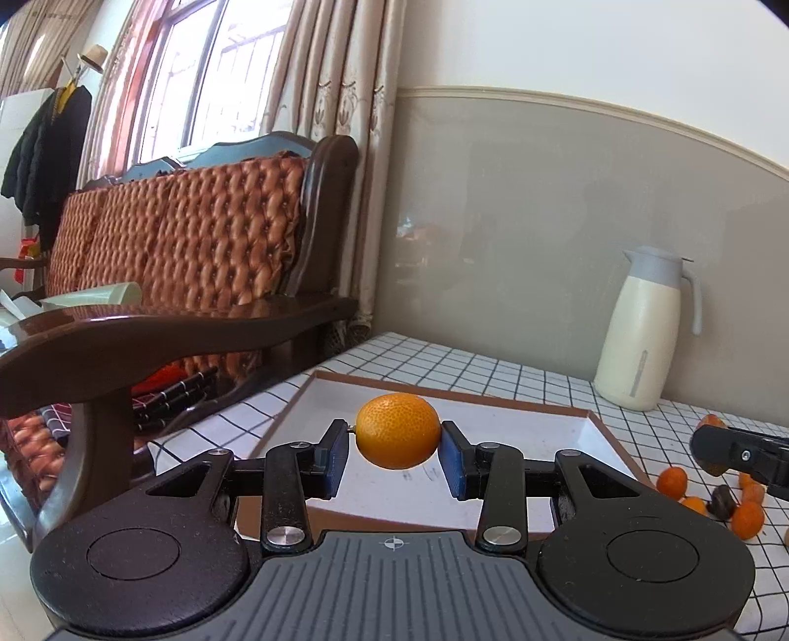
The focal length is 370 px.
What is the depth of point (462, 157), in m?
0.69
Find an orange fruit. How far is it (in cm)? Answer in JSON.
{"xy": [398, 428], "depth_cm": 13.5}
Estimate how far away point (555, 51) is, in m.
0.56
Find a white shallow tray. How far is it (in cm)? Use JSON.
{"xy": [374, 497], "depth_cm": 28.3}
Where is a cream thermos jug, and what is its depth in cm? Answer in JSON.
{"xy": [639, 343], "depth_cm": 50.1}
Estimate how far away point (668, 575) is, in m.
0.04
